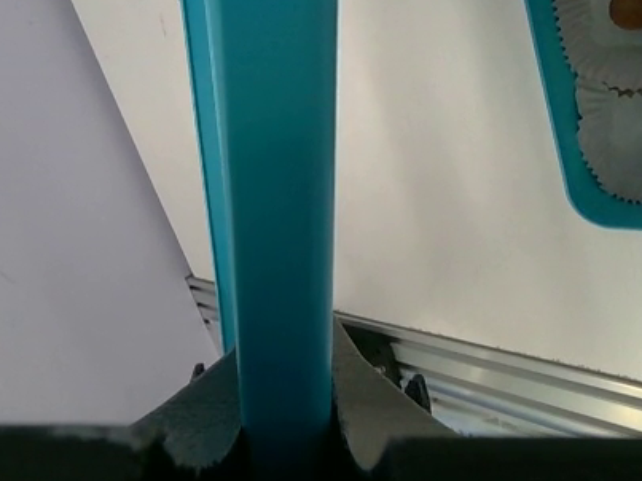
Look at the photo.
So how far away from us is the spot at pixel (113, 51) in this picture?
The depth is 74.2 centimetres.
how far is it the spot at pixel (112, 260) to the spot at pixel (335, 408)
roughly 81.6 centimetres
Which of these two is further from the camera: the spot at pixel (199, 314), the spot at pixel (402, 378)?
The spot at pixel (199, 314) is the farther one.
